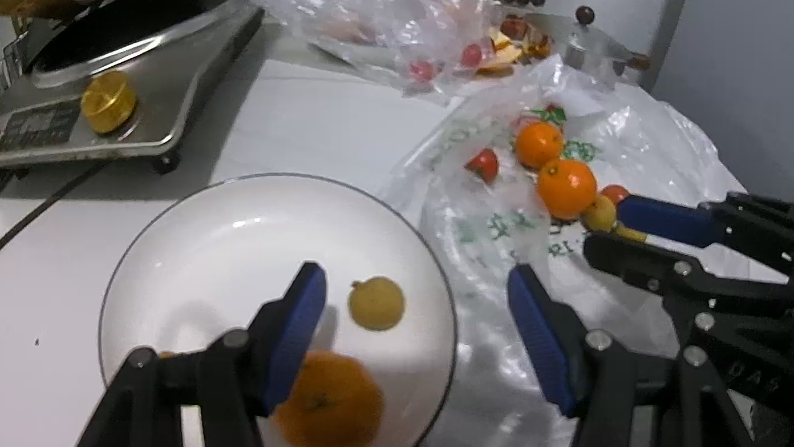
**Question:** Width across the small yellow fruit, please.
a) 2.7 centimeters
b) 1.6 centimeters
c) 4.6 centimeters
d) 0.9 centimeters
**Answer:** a) 2.7 centimeters

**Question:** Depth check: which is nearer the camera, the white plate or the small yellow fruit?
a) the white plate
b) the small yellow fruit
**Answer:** b) the small yellow fruit

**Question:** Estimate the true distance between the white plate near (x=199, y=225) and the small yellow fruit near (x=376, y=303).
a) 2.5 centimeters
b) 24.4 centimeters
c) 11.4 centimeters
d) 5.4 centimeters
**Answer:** c) 11.4 centimeters

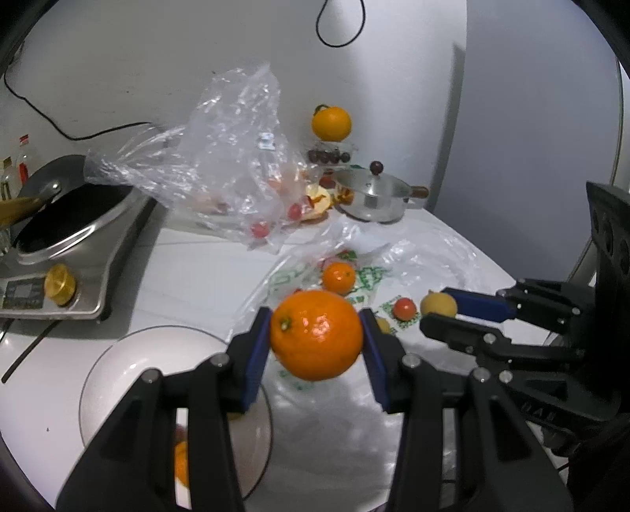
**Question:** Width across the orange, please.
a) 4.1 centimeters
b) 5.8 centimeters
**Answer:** a) 4.1 centimeters

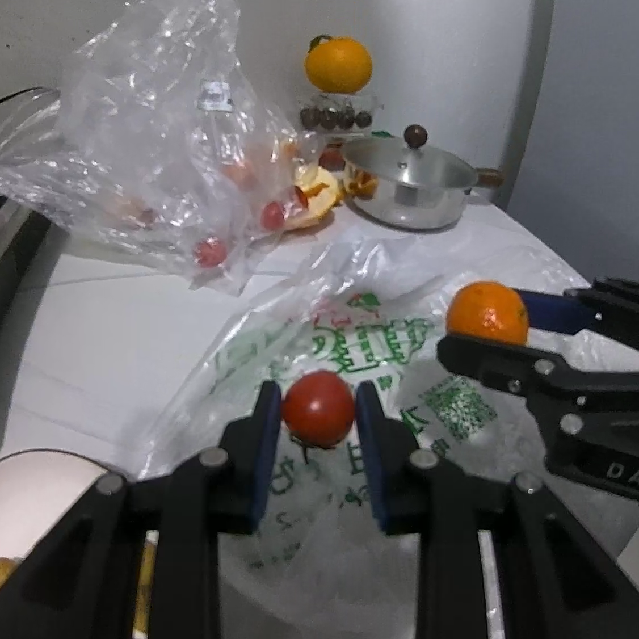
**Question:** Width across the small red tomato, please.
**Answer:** 2.7 centimeters

